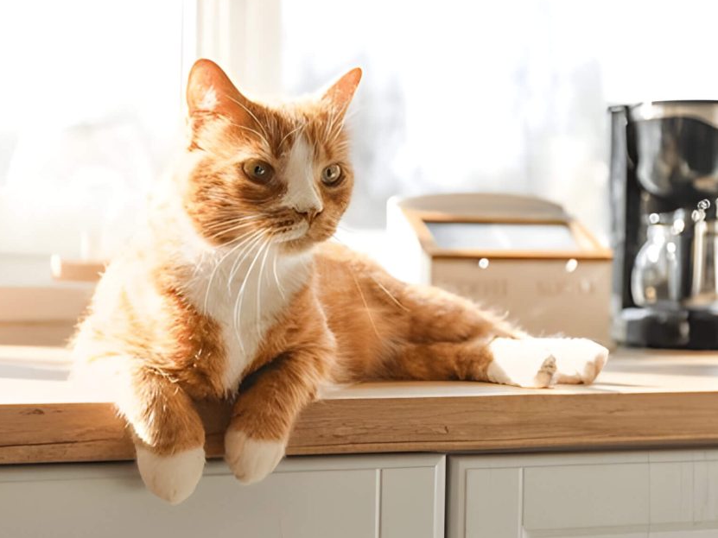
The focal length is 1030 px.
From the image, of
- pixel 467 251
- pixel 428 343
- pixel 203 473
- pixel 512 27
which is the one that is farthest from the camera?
pixel 512 27

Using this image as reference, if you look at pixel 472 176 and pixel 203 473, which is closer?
pixel 203 473

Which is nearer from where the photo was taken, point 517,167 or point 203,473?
point 203,473

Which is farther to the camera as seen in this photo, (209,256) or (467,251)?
(467,251)

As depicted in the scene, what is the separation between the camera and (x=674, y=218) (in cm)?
153

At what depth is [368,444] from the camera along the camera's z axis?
92 cm

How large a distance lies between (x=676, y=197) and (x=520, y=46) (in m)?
0.38

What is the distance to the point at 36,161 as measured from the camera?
4.96 feet

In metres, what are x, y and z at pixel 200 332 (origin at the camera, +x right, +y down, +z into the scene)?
(-0.14, 0.05, 0.91)

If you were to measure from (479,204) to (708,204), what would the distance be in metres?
0.35

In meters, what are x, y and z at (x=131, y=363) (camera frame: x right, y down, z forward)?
(-0.19, 0.08, 0.90)

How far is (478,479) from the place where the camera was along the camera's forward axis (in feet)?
3.14

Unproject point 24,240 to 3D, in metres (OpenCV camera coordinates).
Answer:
(-0.48, -0.04, 1.52)

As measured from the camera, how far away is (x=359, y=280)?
1218 millimetres

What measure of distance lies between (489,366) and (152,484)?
388 mm

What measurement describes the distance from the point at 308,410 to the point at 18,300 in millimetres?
723

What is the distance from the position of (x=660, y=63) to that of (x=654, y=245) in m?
0.38

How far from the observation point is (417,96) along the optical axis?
1661mm

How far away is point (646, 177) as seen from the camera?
1540mm

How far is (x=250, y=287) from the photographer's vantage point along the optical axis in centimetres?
93

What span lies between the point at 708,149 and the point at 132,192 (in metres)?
0.84

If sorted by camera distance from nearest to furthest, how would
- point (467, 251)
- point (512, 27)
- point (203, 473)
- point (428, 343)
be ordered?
1. point (203, 473)
2. point (428, 343)
3. point (467, 251)
4. point (512, 27)

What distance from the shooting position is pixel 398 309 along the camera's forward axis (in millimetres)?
1212
